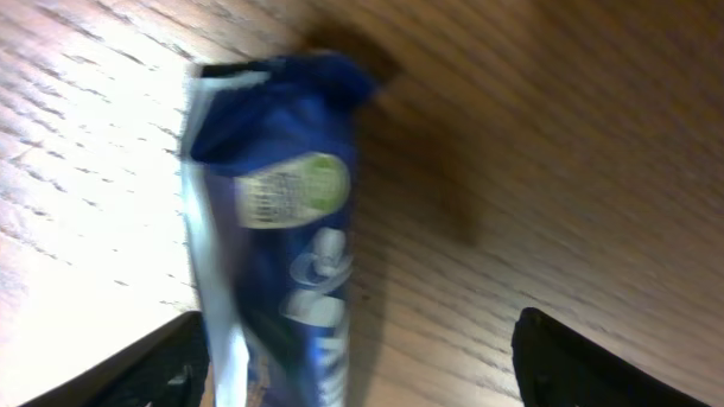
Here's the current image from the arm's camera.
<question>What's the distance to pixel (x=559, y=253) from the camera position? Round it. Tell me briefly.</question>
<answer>4 in, roughly.</answer>
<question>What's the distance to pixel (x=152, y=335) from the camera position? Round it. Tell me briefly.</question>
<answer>3 in, roughly.</answer>
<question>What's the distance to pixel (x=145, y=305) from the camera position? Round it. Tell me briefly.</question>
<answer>4 in, roughly.</answer>
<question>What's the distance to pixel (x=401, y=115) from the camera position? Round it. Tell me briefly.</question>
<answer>3 in, roughly.</answer>
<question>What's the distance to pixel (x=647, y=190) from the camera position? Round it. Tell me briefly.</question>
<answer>4 in, roughly.</answer>
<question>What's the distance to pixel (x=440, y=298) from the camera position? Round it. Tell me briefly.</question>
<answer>4 in, roughly.</answer>
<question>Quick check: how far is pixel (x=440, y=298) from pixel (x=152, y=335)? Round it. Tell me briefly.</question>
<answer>About 3 in apart.</answer>
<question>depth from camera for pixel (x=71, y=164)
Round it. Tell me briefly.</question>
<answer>Approximately 3 in.</answer>
